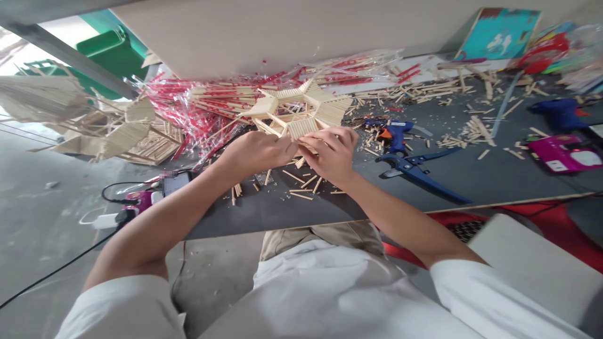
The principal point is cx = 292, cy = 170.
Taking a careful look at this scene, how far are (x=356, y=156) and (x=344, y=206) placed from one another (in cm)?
16.3

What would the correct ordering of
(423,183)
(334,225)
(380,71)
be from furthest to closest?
1. (380,71)
2. (334,225)
3. (423,183)

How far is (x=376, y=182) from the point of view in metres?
0.35

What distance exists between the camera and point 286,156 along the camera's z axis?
0.694 ft

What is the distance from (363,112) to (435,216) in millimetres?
534

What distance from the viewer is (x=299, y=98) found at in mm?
325

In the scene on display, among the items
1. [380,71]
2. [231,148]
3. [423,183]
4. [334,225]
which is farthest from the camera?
[380,71]

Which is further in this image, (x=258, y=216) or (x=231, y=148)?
(x=258, y=216)

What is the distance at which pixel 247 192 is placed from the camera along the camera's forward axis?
0.36m

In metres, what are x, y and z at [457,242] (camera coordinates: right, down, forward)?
(0.262, 0.152, 0.235)

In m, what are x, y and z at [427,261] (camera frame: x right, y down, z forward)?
(0.217, 0.194, 0.236)

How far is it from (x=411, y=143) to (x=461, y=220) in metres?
0.46

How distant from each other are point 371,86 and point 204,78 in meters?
0.52

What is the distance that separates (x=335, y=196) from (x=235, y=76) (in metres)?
0.57

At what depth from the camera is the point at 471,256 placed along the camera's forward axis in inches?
8.76

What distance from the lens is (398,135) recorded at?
35.4 cm

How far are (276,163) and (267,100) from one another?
0.732 ft

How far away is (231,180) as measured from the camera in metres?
0.22

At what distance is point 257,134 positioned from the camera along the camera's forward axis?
0.20 m

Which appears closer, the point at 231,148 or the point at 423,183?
the point at 231,148

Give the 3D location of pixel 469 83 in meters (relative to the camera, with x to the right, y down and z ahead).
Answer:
(0.500, -0.322, 0.417)

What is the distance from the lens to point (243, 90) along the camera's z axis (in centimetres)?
45.9
